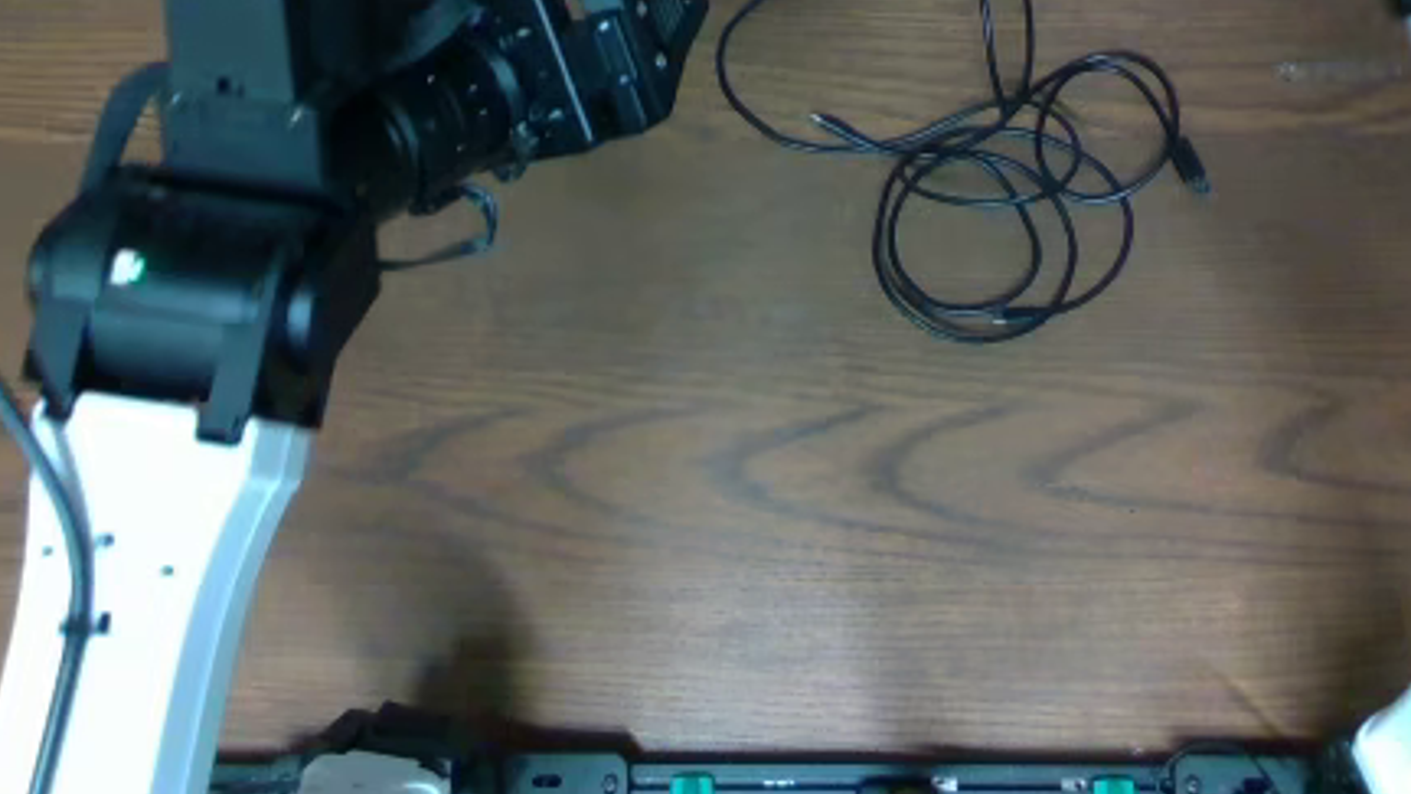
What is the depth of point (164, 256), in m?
0.419
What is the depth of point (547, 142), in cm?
55.8
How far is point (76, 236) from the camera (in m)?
0.422
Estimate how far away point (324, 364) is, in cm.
45.8
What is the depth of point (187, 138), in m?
0.459
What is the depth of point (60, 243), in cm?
42.2
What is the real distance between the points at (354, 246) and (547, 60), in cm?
11.7
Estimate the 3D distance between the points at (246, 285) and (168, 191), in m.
0.042
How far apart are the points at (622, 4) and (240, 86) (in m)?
0.149
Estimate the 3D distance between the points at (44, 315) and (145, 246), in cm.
3.3
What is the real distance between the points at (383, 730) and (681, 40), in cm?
36.6
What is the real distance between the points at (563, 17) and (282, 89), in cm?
12.2
